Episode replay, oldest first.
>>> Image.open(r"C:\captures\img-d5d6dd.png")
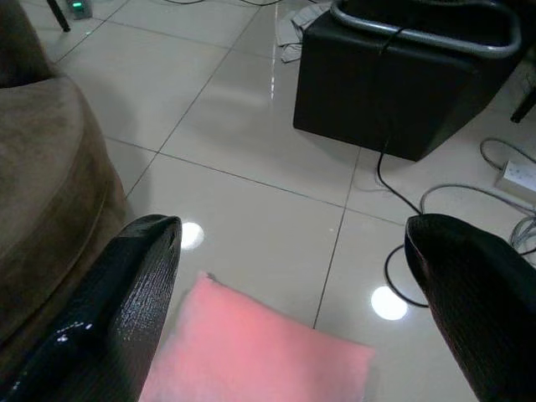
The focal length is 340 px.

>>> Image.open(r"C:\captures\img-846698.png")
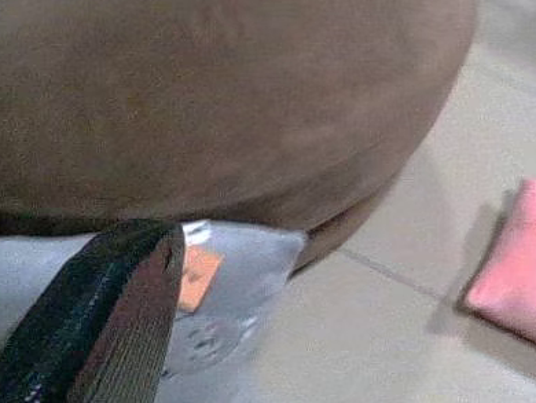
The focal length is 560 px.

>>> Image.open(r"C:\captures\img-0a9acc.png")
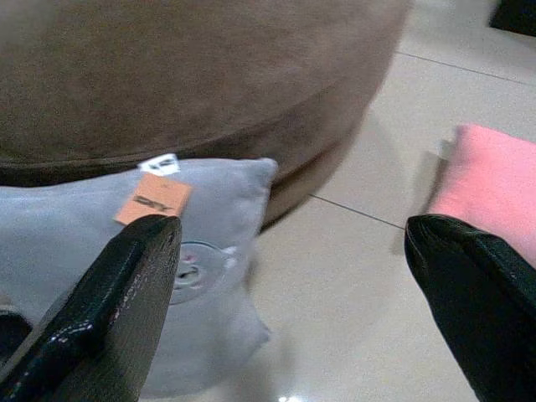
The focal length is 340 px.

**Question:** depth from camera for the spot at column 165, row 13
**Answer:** 0.346 m

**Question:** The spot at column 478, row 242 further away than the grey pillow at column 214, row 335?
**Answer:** No

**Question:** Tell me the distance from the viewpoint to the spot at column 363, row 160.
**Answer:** 0.742 m

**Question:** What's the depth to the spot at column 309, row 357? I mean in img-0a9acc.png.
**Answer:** 0.530 m

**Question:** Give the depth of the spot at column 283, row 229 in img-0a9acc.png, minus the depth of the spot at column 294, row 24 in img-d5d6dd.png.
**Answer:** -0.552 m

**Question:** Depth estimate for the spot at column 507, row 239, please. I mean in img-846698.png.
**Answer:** 0.815 m

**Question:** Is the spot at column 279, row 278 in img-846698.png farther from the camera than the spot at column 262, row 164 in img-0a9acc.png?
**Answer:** Yes

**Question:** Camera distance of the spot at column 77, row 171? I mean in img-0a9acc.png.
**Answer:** 0.318 m

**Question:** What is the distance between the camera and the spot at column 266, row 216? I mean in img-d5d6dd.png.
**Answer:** 0.840 m

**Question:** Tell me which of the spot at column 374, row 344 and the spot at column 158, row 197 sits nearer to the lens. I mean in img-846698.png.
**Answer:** The spot at column 158, row 197

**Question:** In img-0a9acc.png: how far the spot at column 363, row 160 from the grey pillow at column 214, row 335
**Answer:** 0.506 m

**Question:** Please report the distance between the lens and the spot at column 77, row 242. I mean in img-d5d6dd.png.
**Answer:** 0.582 m

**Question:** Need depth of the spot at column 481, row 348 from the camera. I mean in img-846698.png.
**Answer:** 0.800 m

